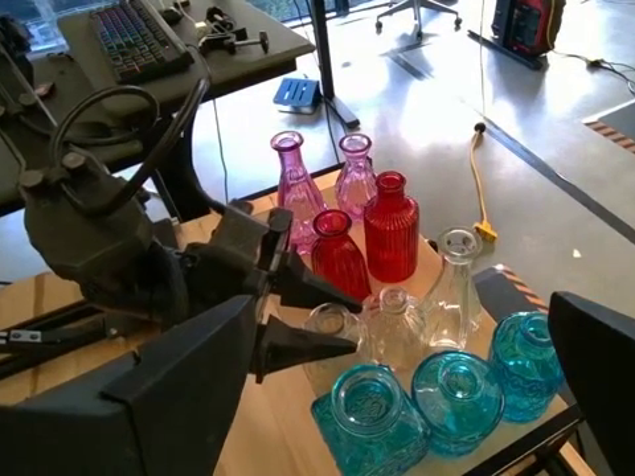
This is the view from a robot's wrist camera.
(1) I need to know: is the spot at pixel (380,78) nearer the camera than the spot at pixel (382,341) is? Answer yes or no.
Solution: No
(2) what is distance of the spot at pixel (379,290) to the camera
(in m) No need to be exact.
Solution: 0.5 m
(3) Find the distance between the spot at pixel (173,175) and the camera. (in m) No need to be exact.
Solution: 1.0 m
